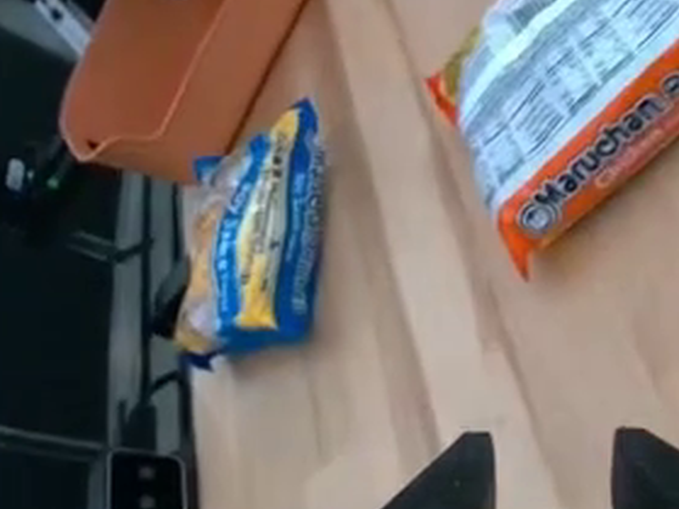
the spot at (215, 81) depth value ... 54 centimeters
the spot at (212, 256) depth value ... 46 centimeters
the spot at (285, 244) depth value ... 42 centimeters
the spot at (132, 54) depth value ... 63 centimeters
